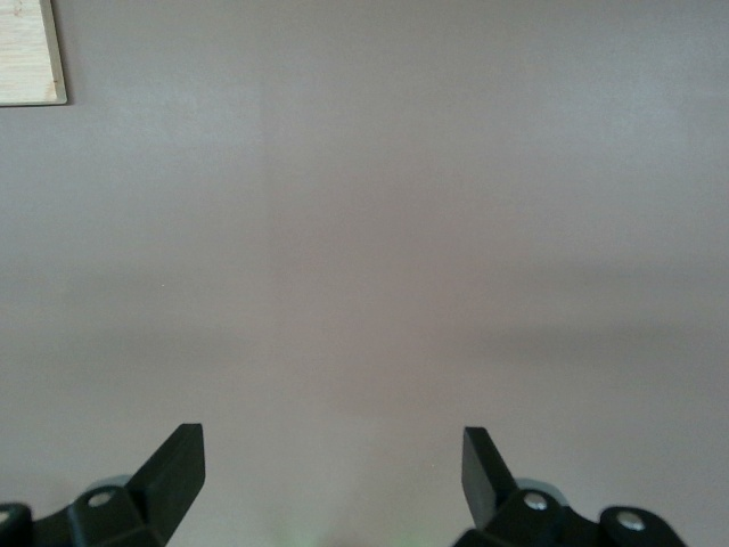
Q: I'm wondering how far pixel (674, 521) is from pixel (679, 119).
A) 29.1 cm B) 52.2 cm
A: B
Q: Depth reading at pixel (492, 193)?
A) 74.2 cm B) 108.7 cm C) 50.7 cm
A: C
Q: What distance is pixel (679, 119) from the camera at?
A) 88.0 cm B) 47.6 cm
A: B
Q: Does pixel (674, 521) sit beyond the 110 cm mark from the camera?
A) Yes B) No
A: B
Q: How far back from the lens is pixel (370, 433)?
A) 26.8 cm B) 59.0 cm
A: B
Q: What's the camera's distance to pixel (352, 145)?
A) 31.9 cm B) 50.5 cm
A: B
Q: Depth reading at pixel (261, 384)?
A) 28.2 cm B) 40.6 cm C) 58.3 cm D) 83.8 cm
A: C
